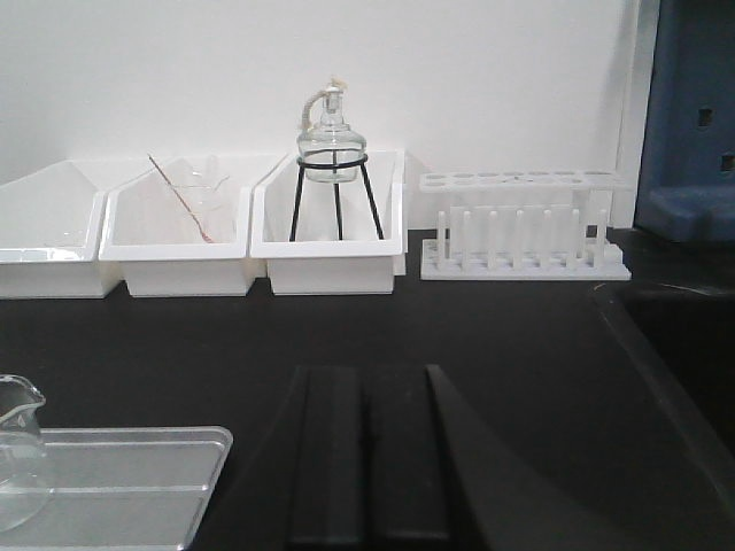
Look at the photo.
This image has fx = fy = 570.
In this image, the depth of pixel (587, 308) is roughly 21.6 in.
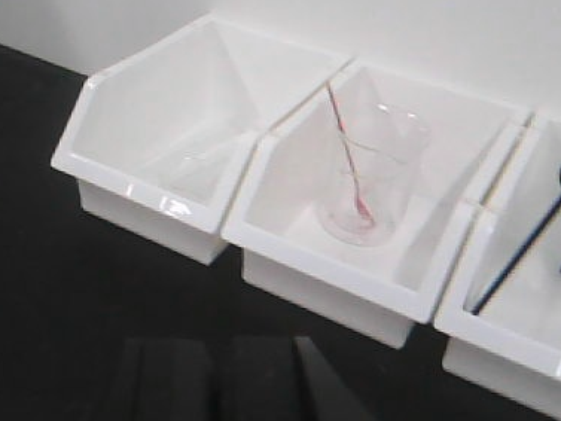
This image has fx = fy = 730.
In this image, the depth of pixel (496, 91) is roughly 25.1 in.
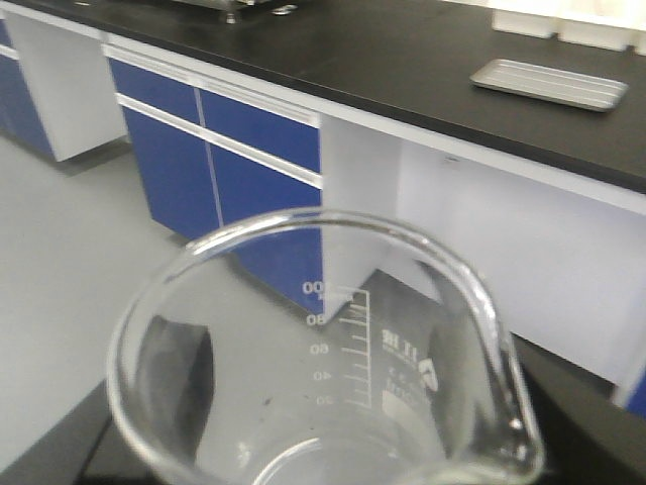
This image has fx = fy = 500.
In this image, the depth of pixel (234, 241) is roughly 4.6 in.
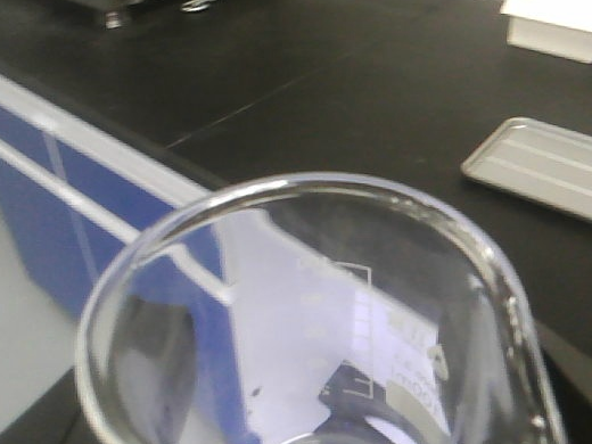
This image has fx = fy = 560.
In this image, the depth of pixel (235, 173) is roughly 24.3 in.
